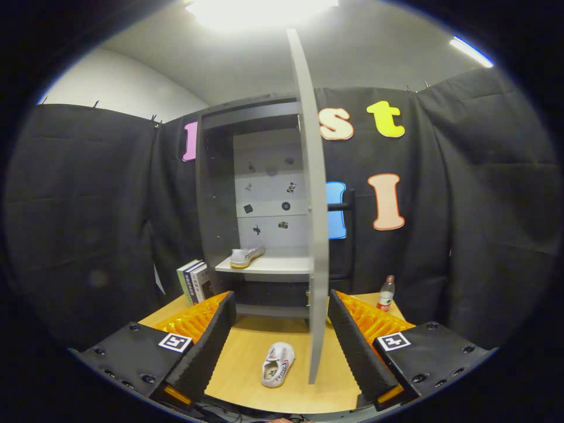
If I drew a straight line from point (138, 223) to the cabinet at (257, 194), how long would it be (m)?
0.764 meters
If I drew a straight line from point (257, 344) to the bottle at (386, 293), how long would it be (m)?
0.508 meters
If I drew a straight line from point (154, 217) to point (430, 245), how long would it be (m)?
1.512 meters
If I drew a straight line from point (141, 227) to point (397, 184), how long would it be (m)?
1.405 meters
